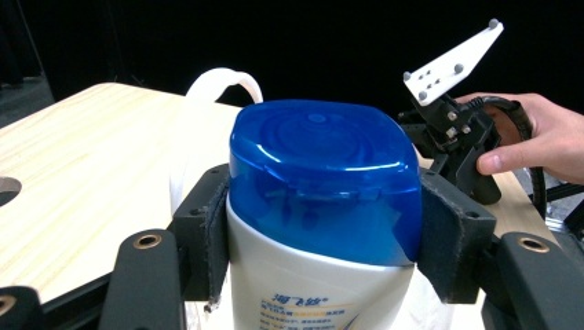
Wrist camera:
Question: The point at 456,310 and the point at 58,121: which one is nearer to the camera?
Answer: The point at 456,310 sits closer.

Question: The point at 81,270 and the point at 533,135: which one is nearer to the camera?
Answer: The point at 81,270 sits closer.

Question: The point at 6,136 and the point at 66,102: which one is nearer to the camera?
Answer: The point at 6,136 sits closer.

